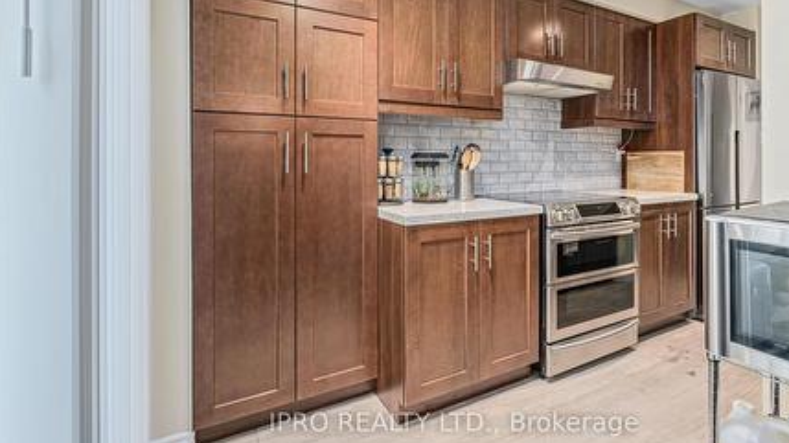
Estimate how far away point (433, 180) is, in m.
2.734
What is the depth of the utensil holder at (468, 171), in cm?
290.0
